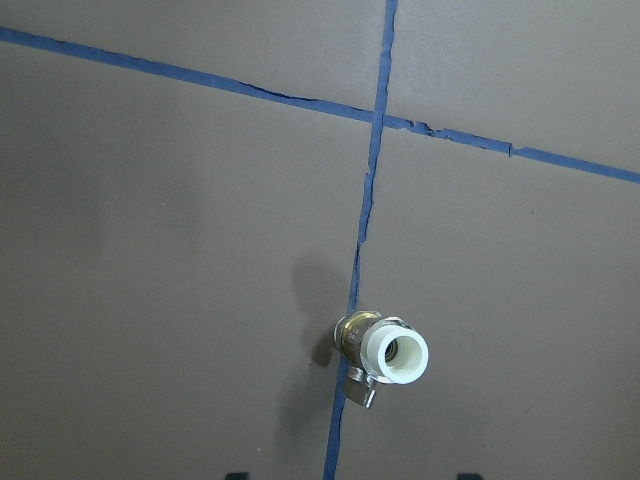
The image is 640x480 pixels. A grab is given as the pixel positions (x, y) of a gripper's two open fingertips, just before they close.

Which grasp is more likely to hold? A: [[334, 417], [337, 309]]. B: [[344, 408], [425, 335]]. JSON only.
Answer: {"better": "B", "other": "slips"}

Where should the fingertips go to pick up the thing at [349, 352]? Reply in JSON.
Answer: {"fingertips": [[329, 350], [429, 362]]}

